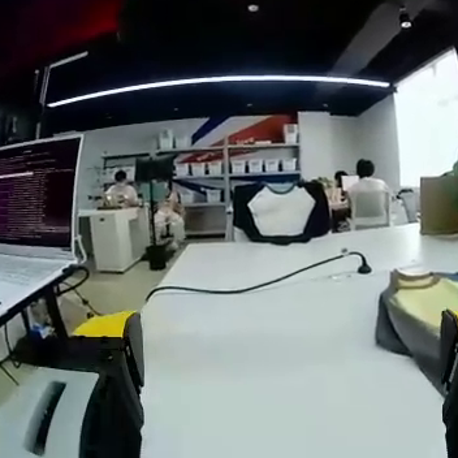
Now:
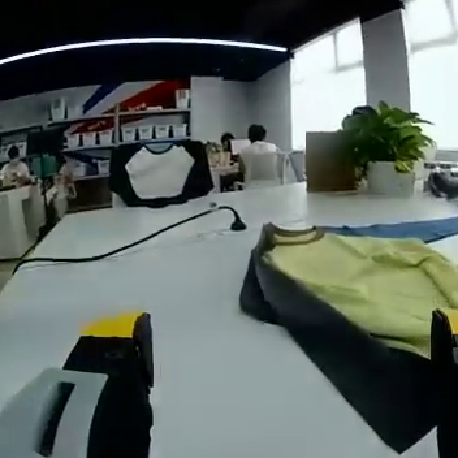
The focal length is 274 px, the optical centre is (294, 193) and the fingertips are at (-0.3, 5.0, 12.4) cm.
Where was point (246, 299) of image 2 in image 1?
[381, 336]
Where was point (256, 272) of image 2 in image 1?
[389, 313]
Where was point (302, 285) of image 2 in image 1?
[425, 325]
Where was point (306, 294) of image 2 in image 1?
[429, 333]
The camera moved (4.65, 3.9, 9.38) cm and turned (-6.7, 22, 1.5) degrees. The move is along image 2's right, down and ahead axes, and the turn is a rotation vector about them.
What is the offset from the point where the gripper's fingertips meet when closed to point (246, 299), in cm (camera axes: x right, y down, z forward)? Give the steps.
In image 1: (381, 336)
Lens distortion: too large to triangulate
Depth ≈ 31.2 cm
Right of the camera ≈ -5.8 cm
Down from the camera ≈ 13.0 cm
Offset = (right, down, depth) - fingertips = (-5.8, 13.0, 31.2) - (-0.3, 5.0, 12.4) = (-5.5, 8.0, 18.8) cm
Is that point where the fingertips would close? no
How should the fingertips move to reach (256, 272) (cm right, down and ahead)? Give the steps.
In image 1: (389, 313)
Lens distortion: too large to triangulate
Depth ≈ 36.4 cm
Right of the camera ≈ -5.1 cm
Down from the camera ≈ 10.9 cm
Offset = (right, down, depth) - fingertips = (-5.1, 10.9, 36.4) - (-0.3, 5.0, 12.4) = (-4.8, 5.9, 24.0) cm
Is that point where the fingertips would close? no
